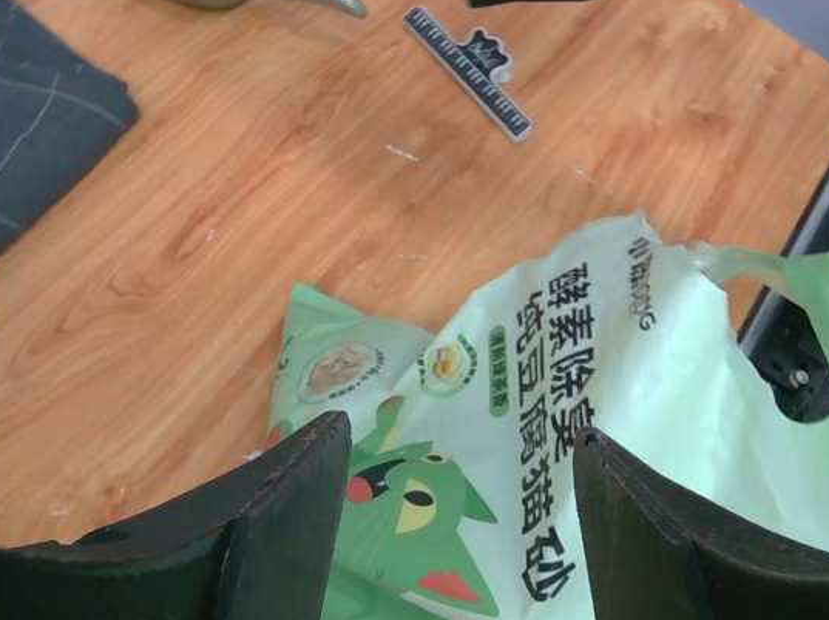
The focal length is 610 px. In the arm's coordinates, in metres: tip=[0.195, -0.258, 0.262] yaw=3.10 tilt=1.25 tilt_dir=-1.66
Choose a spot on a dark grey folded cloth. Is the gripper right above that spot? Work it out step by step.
Dark grey folded cloth: pixel (20, 121)
Where the gripper would land: (417, 503)
Offset right in the picture ≈ -0.267 m
Offset up in the picture ≈ 0.244 m
Picture right, in the arm's axes = (cos(yaw), sin(yaw)) = (cos(3.10), sin(3.10)) = (-0.999, 0.042)
Picture up, in the arm's axes = (-sin(yaw), cos(yaw)) = (-0.042, -0.999)
Move = offset right × picture right + offset up × picture up = -0.267 × (-0.999, 0.042) + 0.244 × (-0.042, -0.999) = (0.256, -0.255) m
New position = tip + move = (0.195, -0.258) + (0.256, -0.255) = (0.451, -0.513) m
Length of the move = √(0.256² + (-0.255)²) = 0.361 m
Lined up (within 0.02 m)? 0.361 ≥ 0.02, so no
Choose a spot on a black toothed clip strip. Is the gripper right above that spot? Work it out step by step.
Black toothed clip strip: pixel (466, 54)
Where the gripper would land: (417, 503)
Offset right in the picture ≈ 0.029 m
Offset up in the picture ≈ 0.377 m
Picture right, in the arm's axes = (cos(yaw), sin(yaw)) = (cos(3.10), sin(3.10)) = (-0.999, 0.042)
Picture up, in the arm's axes = (-sin(yaw), cos(yaw)) = (-0.042, -0.999)
Move = offset right × picture right + offset up × picture up = 0.029 × (-0.999, 0.042) + 0.377 × (-0.042, -0.999) = (-0.045, -0.375) m
New position = tip + move = (0.195, -0.258) + (-0.045, -0.375) = (0.150, -0.633) m
Length of the move = √((-0.045)² + (-0.375)²) = 0.378 m
Lined up (within 0.02 m)? 0.378 ≥ 0.02, so no
